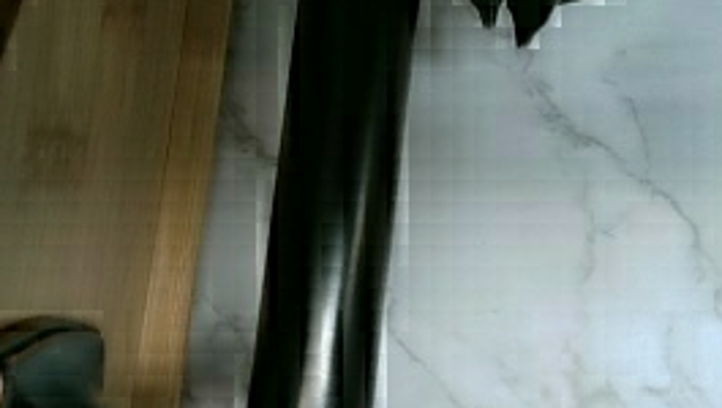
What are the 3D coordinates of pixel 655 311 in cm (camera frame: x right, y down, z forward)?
(7.6, 2.8, 21.9)

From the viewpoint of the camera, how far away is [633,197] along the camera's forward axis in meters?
0.22

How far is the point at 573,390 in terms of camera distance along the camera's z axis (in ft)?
0.72

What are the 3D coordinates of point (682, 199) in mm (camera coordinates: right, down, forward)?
(83, -1, 220)

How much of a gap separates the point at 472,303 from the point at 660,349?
0.160 ft

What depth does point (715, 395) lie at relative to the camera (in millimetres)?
217

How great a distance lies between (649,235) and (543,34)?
0.196 feet

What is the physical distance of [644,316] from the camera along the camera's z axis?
0.720ft

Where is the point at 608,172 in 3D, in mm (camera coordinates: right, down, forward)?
(65, -8, 222)

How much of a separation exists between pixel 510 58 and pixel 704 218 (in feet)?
0.21

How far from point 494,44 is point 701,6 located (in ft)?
0.18

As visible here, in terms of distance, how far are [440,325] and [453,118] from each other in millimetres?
55

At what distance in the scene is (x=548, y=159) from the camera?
0.22 metres

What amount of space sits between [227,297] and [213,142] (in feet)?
0.14

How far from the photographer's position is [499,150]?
0.22 metres

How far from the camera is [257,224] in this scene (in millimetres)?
227

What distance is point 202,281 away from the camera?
0.23 m

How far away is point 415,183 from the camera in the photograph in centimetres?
22.5
